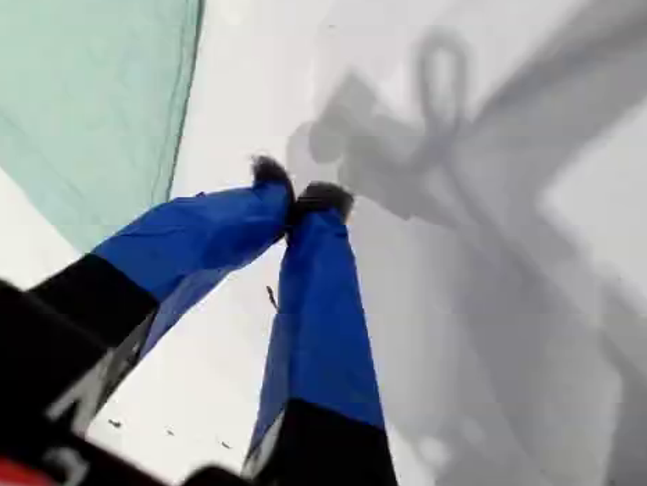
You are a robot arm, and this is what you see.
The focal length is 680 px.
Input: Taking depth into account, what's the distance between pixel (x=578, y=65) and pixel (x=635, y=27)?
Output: 1.1cm
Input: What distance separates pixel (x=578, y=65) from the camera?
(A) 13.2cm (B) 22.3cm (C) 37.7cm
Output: (A) 13.2cm
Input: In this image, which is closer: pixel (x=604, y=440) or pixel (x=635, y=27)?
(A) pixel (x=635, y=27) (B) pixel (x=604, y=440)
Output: (A) pixel (x=635, y=27)
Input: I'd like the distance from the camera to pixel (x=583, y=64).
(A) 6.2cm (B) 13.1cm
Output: (B) 13.1cm
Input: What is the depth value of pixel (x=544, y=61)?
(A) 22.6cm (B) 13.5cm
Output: (B) 13.5cm
